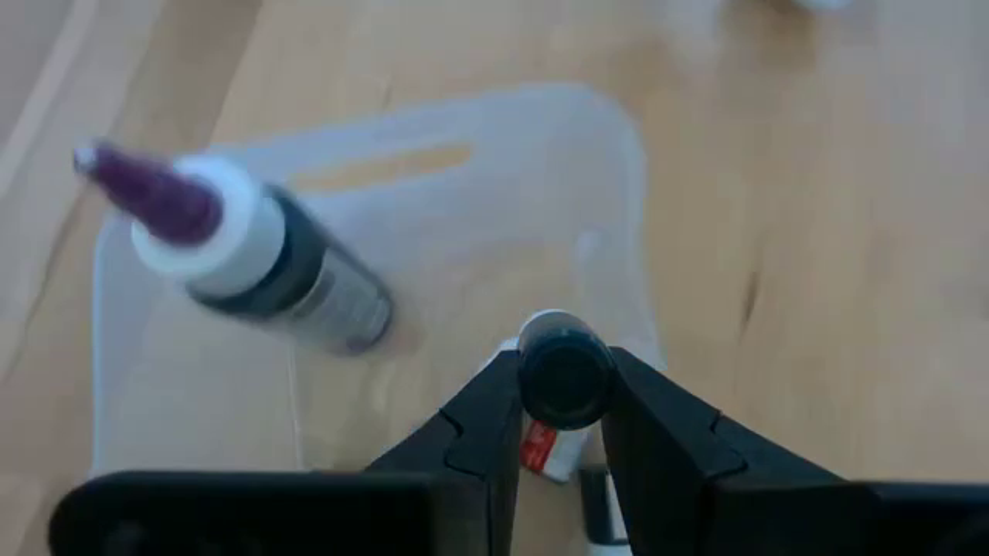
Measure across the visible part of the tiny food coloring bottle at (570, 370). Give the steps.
Actual span ≈ 1.7 cm
Endpoints: (519, 370), (612, 370)
Span in the image = 612 − 519 = 93 px
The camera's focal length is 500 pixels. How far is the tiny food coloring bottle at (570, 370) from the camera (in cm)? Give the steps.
Distance = focal length × actual span ÷ span in the image = 500 × 1.7 ÷ 93 = 9.1 cm
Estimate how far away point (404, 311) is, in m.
0.20
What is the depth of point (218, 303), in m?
0.12
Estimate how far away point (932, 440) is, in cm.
18.3
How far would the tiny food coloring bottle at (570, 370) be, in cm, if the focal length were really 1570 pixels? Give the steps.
Distance = focal length × actual span ÷ span in the image = 1570 × 1.7 ÷ 93 = 28.7 cm
